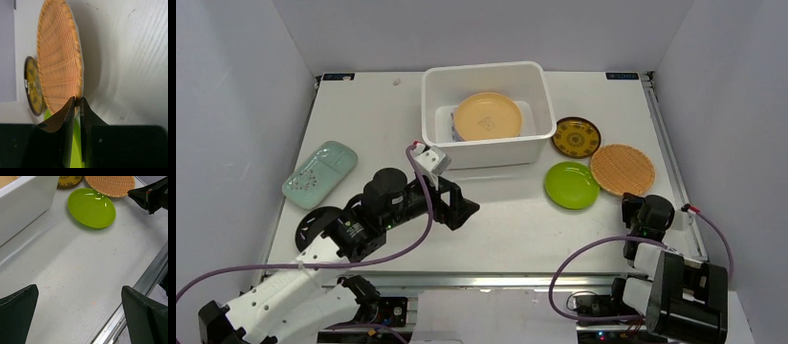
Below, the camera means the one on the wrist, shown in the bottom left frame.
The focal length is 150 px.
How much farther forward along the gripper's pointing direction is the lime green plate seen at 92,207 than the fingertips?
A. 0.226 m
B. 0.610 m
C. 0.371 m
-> C.
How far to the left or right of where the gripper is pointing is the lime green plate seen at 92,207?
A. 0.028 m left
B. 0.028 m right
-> B.
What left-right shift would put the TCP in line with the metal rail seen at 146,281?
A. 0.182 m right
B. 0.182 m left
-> A.
